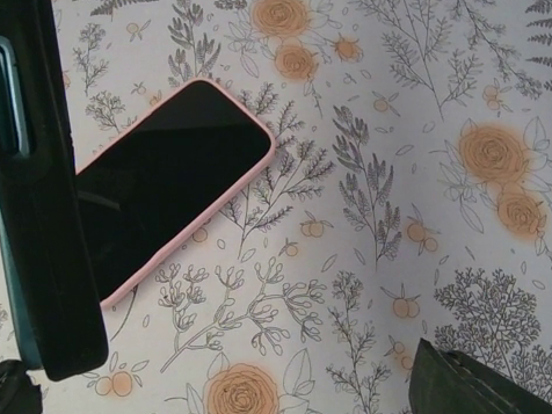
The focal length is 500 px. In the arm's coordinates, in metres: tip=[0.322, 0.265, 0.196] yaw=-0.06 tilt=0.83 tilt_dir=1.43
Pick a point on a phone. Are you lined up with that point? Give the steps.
Phone: pixel (178, 165)
Spot straight below the gripper: (212, 400)
Offset right in the picture ≈ -0.023 m
Offset up in the picture ≈ 0.132 m
Picture right, in the arm's axes = (cos(yaw), sin(yaw)) = (cos(-0.06), sin(-0.06)) = (0.998, -0.060)
Picture up, in the arm's axes = (-sin(yaw), cos(yaw)) = (0.060, 0.998)
Move = offset right · picture right + offset up · picture up = -0.023 · (0.998, -0.060) + 0.132 · (0.060, 0.998) = (-0.015, 0.133) m
Target = tip + move = (0.322, 0.265) + (-0.015, 0.133) = (0.307, 0.398) m
Length of the move = √((-0.015)² + 0.133²) = 0.134 m
Lined up (within 0.02 m)? 0.134 ≥ 0.02, so no
